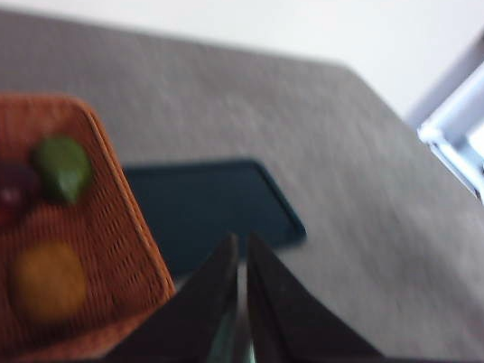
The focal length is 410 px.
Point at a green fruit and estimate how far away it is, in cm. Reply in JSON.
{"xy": [61, 163], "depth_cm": 41.0}
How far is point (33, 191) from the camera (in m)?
0.38
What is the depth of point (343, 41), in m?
1.15
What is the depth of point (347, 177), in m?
0.77
